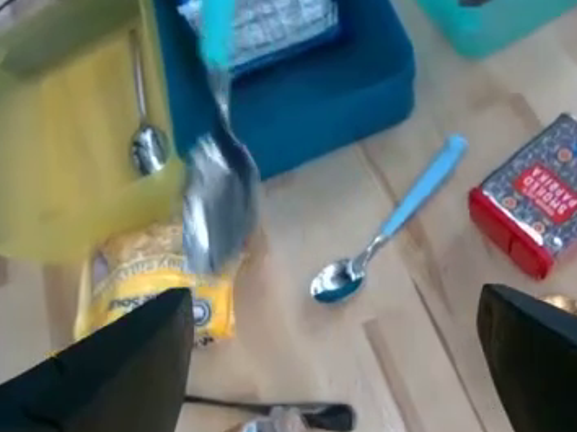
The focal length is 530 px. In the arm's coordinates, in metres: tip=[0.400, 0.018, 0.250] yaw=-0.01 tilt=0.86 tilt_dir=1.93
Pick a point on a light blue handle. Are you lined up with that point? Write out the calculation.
Light blue handle: at (219, 13)
Spot straight below the gripper: (478, 414)
Gap right in the picture ≈ -0.054 m
Gap up in the picture ≈ 0.126 m
Picture right, in the arm's axes = (cos(yaw), sin(yaw)) = (cos(-0.01), sin(-0.01)) = (1.000, -0.010)
Picture up, in the arm's axes = (-sin(yaw), cos(yaw)) = (0.010, 1.000)
Move = gap right · picture right + gap up · picture up = -0.054 · (1.000, -0.010) + 0.126 · (0.010, 1.000) = (-0.053, 0.127) m
New position = tip + move = (0.400, 0.018) + (-0.053, 0.127) = (0.347, 0.145) m
Distance to move = √((-0.053)² + 0.127²) = 0.138 m
Lined up (within 0.02 m)? 0.138 ≥ 0.02, so no
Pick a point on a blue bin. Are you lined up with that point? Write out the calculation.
Blue bin: at (349, 66)
Spot straight below the gripper: (478, 414)
Gap right in the picture ≈ -0.066 m
Gap up in the picture ≈ 0.280 m
Picture right, in the arm's axes = (cos(yaw), sin(yaw)) = (cos(-0.01), sin(-0.01)) = (1.000, -0.010)
Picture up, in the arm's axes = (-sin(yaw), cos(yaw)) = (0.010, 1.000)
Move = gap right · picture right + gap up · picture up = -0.066 · (1.000, -0.010) + 0.280 · (0.010, 1.000) = (-0.063, 0.281) m
New position = tip + move = (0.400, 0.018) + (-0.063, 0.281) = (0.337, 0.299) m
Distance to move = √((-0.063)² + 0.281²) = 0.288 m
Lined up (within 0.02 m)? 0.288 ≥ 0.02, so no
